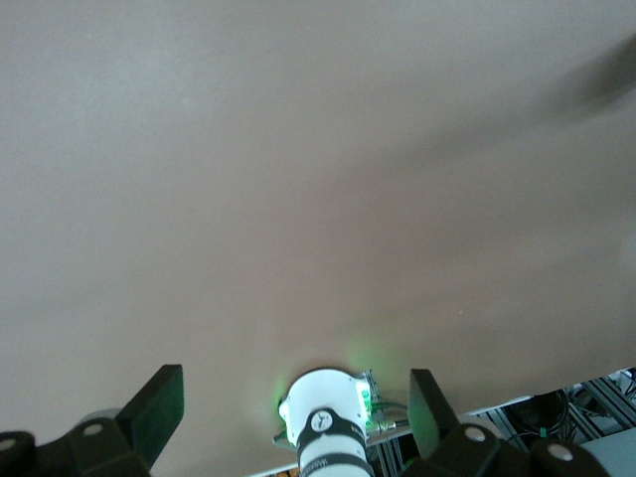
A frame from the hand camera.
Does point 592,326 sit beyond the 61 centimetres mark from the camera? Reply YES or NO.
YES
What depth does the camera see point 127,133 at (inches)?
21.5
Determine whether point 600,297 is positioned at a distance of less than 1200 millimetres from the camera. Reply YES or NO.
YES
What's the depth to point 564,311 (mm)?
767
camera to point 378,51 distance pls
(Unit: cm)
54.0
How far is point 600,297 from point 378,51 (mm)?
651
